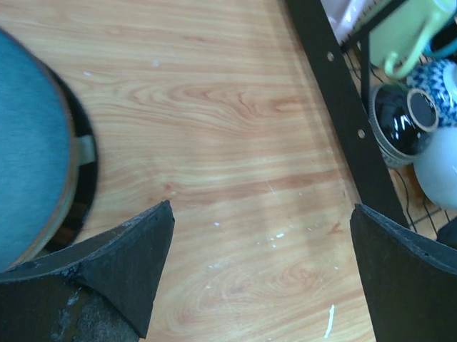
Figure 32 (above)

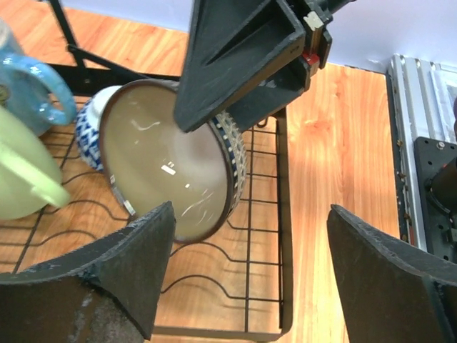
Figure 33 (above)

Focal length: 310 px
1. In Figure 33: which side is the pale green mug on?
Left.
